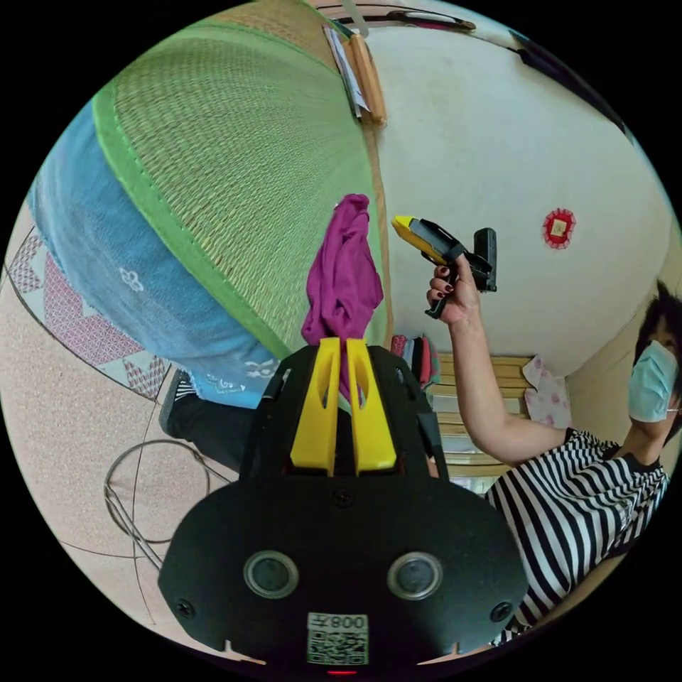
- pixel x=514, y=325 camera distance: 1422mm.
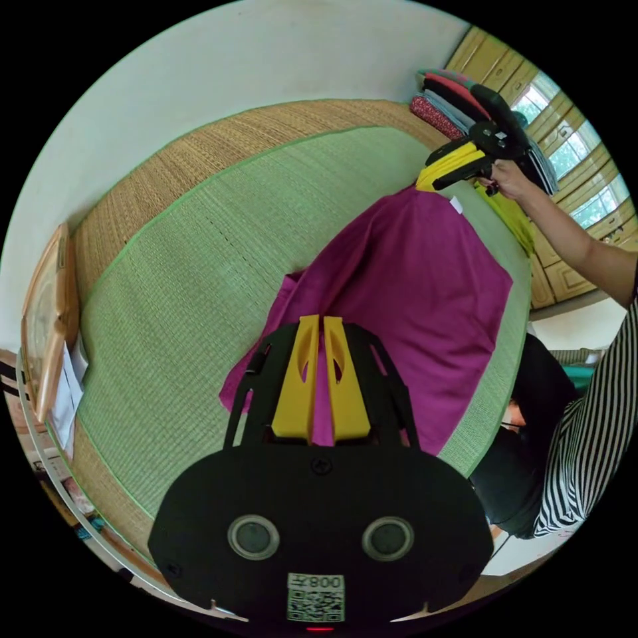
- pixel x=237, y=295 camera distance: 226mm.
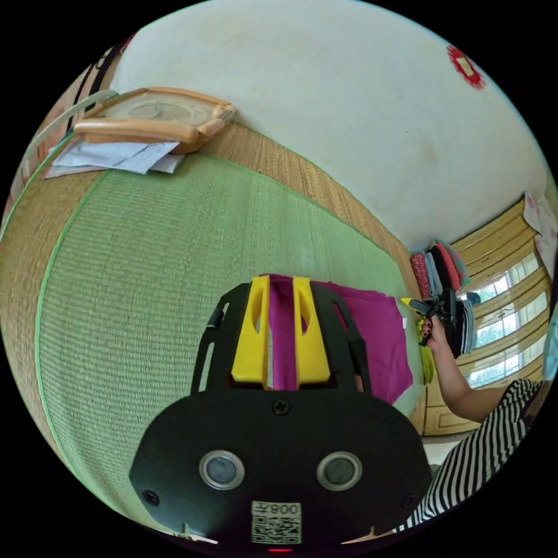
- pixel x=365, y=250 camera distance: 553mm.
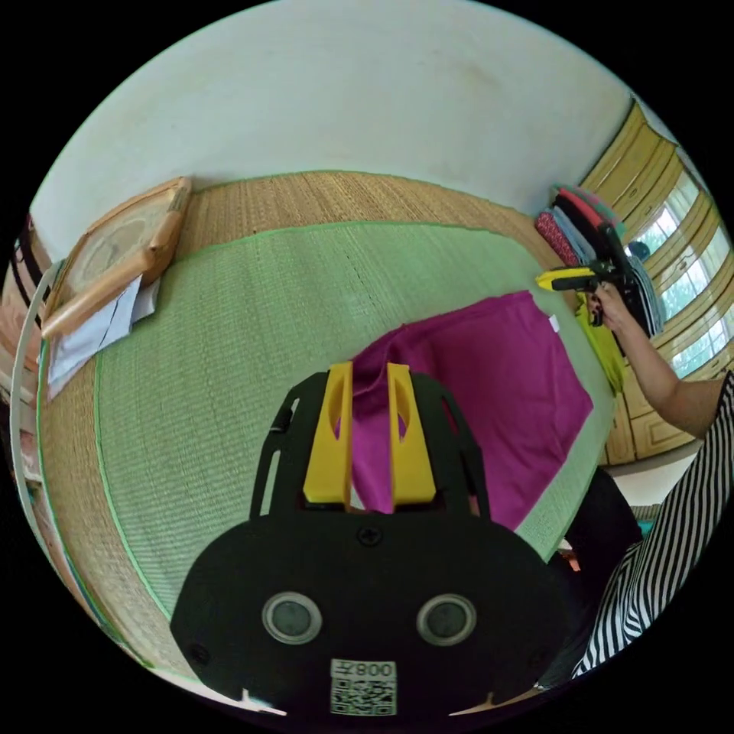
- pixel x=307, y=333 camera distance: 269mm.
